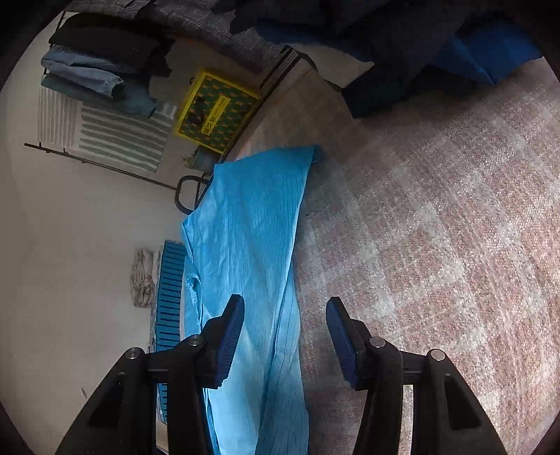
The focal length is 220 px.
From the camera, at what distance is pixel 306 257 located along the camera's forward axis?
0.586ft

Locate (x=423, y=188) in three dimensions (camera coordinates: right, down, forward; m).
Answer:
(0.087, -0.033, 0.107)

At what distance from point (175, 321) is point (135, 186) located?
4.035 ft

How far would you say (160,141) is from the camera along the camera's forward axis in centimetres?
85.8

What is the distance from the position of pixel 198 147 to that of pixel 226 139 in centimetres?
24.7

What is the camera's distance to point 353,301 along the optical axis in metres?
0.134

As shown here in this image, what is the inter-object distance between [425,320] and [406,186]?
0.083 metres

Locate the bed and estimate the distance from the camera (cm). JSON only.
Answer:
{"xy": [438, 245], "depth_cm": 9.5}

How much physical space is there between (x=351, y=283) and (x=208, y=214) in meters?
0.376

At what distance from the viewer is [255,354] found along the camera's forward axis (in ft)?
0.647

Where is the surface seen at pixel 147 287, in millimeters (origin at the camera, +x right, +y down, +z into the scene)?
(-1412, 473, 1916)

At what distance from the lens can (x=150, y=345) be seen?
1756 mm

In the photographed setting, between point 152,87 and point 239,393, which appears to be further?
point 152,87

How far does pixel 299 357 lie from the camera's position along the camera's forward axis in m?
0.159

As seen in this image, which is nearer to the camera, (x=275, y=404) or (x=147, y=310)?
(x=275, y=404)

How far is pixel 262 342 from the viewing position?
191 mm

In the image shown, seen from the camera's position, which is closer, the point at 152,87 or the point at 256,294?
the point at 256,294

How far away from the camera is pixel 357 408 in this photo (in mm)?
105
